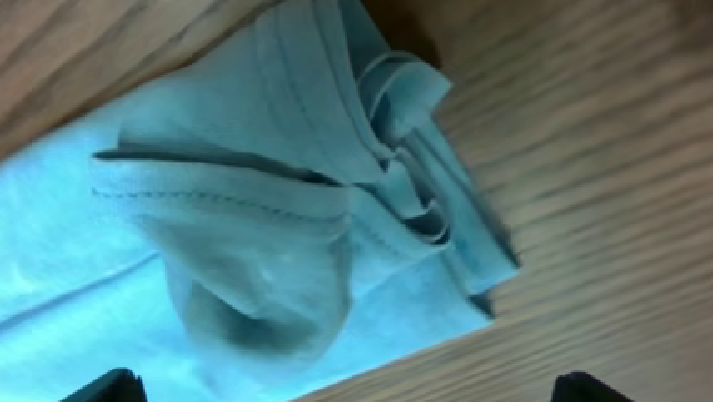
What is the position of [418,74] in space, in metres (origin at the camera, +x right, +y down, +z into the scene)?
(0.015, -0.031, 0.134)

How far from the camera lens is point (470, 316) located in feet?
0.612

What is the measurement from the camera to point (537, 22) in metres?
0.141

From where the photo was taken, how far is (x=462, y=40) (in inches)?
5.66

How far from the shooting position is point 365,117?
0.127 metres

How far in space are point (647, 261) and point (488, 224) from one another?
5.5 centimetres

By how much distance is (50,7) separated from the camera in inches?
5.53

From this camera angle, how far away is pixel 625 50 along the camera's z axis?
0.474 ft

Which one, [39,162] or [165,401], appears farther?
[165,401]

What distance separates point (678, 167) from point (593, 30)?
0.052m

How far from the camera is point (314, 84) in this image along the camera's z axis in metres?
0.125

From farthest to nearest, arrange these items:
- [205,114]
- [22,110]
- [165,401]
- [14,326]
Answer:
[165,401] → [14,326] → [22,110] → [205,114]

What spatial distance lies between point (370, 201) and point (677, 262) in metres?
0.109

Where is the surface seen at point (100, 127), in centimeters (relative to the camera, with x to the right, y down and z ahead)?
(-7.1, -2.0, 14.8)

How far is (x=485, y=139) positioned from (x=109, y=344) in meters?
0.143

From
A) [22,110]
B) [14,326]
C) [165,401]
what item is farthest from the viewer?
[165,401]

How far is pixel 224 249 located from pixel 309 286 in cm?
2.6

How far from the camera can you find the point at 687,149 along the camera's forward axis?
158mm

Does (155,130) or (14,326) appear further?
(14,326)

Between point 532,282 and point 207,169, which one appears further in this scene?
point 532,282

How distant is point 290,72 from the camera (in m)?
0.125

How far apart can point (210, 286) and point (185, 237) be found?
16 mm

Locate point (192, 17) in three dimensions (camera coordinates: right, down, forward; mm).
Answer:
(-43, -48, 142)
